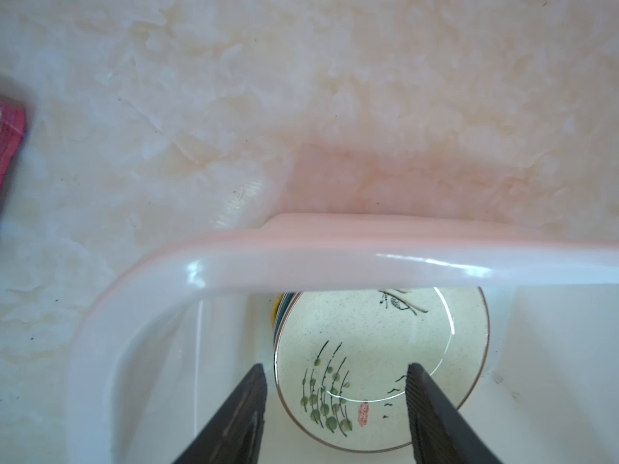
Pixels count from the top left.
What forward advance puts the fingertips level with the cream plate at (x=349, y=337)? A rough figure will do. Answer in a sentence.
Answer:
The cream plate is 3 in ahead.
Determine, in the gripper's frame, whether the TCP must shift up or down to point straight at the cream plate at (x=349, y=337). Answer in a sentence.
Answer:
It's down in the gripper's frame.
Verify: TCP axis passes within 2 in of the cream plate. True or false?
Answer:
false
